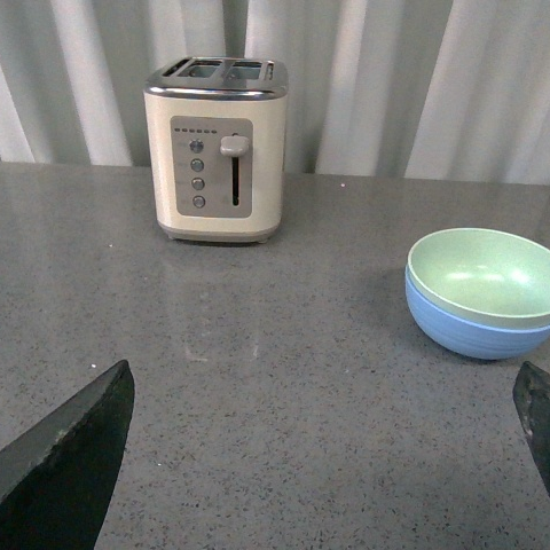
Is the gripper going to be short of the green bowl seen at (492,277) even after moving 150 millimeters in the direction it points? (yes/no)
yes
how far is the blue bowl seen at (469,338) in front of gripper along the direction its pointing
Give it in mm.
211
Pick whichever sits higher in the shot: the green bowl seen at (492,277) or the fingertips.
the green bowl seen at (492,277)
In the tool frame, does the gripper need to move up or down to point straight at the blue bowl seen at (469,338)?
down
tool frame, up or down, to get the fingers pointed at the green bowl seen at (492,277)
down
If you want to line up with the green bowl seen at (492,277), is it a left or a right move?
right
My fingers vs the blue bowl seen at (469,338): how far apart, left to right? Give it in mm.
right by 143
